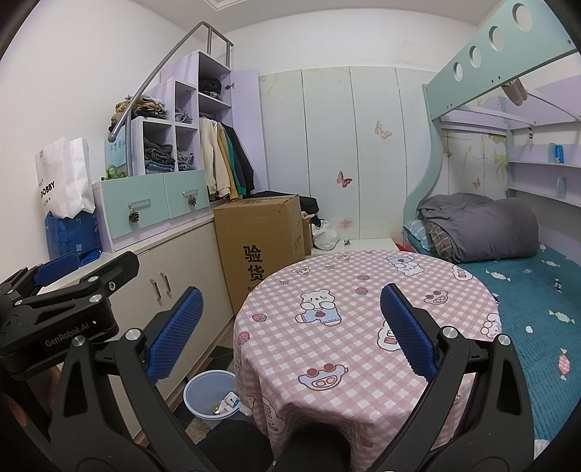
### What's the distance from my viewpoint to the point at (210,327) in feet?
3.7

### From the camera's viewpoint, is the point at (390,66) closer in than the point at (242,52)? Write 1 for yes and 0 for no.
1

### Distance of the point at (262,360) from the lens in feet?
1.0

### What is the Euclidean distance between the point at (395,96) and the point at (262,360) in feet?
6.3

### Do you think the point at (243,150) or the point at (173,118) is closer to the camera?
point at (173,118)

### depth of the point at (395,96)
I need it in feet.
4.8

